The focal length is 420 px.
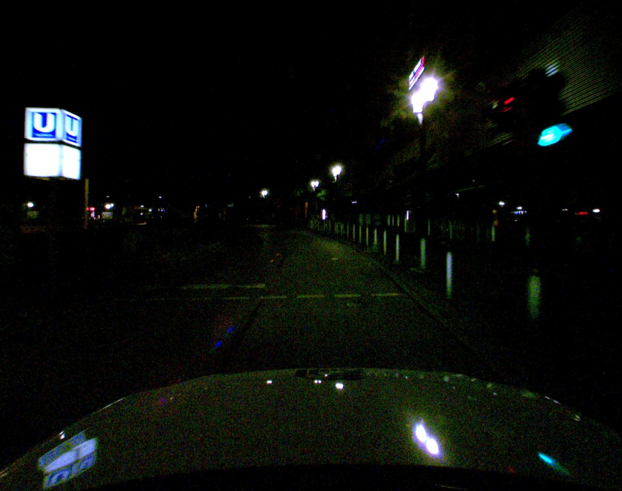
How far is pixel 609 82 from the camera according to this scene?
6271 mm

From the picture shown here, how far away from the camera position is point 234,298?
7.94 meters

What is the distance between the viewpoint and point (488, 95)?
4897 millimetres

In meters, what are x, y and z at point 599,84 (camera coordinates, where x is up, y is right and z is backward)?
(2.56, 4.71, -6.50)

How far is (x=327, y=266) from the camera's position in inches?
485

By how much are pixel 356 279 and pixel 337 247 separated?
31.1 feet

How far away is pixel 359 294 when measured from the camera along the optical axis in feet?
26.4

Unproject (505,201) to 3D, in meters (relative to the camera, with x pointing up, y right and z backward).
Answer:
(1.39, 6.32, -13.37)

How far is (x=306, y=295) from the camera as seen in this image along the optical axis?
816cm

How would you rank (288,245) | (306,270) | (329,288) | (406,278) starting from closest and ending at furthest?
(329,288)
(406,278)
(306,270)
(288,245)

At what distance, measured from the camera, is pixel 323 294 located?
8197 mm

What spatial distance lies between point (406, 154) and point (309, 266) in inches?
464

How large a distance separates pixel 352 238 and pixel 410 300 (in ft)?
54.7

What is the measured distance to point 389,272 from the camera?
10327 mm

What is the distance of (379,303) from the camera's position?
7242 millimetres

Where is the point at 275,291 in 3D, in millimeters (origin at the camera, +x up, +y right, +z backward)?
(-903, -660, -8563)

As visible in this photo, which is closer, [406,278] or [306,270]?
[406,278]

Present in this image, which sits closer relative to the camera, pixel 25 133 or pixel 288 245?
pixel 25 133

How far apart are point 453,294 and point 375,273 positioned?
124 inches

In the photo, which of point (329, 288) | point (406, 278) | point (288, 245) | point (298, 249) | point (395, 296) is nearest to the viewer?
point (395, 296)

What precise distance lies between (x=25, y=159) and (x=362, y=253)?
10440 mm

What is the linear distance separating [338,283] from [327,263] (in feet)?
11.9
